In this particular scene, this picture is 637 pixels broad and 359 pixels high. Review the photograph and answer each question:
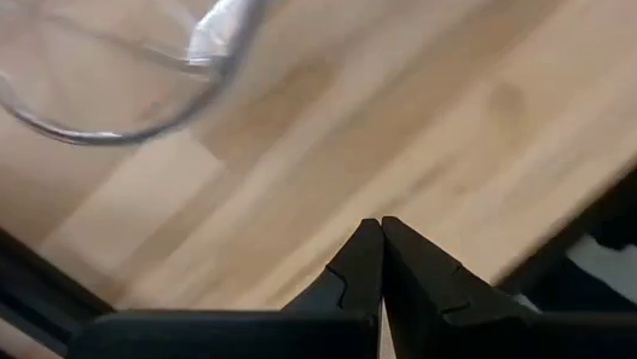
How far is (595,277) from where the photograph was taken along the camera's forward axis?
229 mm

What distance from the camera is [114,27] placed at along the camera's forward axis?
6.76 inches

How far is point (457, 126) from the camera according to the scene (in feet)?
0.65

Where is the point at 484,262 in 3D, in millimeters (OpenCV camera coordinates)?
(97, 49, 224)

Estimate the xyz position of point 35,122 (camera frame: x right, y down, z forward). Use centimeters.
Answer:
(-12.4, -2.5, 17.9)

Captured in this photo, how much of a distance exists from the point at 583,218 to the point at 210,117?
0.701 ft

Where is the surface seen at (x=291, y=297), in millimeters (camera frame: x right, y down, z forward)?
(-14, 65, 220)

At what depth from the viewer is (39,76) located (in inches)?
6.86

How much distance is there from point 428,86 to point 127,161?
0.487 feet

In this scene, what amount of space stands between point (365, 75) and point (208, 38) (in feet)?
0.24

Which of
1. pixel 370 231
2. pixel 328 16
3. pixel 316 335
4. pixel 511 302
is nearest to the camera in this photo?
pixel 316 335

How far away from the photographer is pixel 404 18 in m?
0.18

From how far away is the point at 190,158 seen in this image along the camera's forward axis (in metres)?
0.19

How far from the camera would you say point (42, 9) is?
16.7 centimetres

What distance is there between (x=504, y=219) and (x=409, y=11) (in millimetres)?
126

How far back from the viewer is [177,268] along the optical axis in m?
0.21

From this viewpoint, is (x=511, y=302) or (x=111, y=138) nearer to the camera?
(x=511, y=302)

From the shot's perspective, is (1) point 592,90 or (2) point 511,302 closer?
(2) point 511,302

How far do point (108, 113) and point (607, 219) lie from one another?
27.4 cm

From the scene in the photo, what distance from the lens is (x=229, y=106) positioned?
186 millimetres

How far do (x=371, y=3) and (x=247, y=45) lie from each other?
2.37 inches

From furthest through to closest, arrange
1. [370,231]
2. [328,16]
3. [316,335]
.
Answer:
[328,16]
[370,231]
[316,335]
